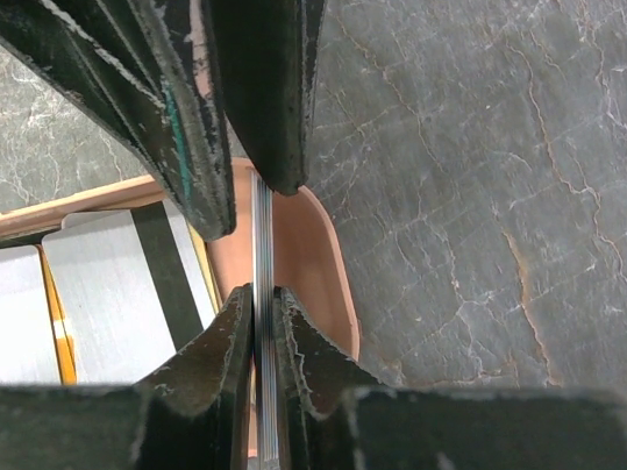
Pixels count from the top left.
Input: how far behind the spot at (x=162, y=177), depth-wise, is the spot at (x=380, y=108), in cm? Just the number.
Output: 10
Input: For the spot at (x=372, y=127) and the spot at (x=192, y=13), which is farther from the camera?
Output: spot at (x=372, y=127)
Input: If you stretched a string from the spot at (x=162, y=177) straight to the spot at (x=372, y=127), how long would it be, in cm? Just the number.
Output: 12
Input: Along the viewing direction, how far away is the spot at (x=606, y=196), in cm? Just the number.
Output: 23
Input: Can you tell me which is farther away, the spot at (x=104, y=26) or the spot at (x=351, y=150)?
Output: spot at (x=351, y=150)
Input: Tell me how far it is between the spot at (x=380, y=108) and the spot at (x=104, y=26). Answer in cm. Just the number.
Output: 14
Input: Please determine how far apart the spot at (x=606, y=196) and the spot at (x=192, y=13) are. Answer in cm. Just the number.
Output: 21
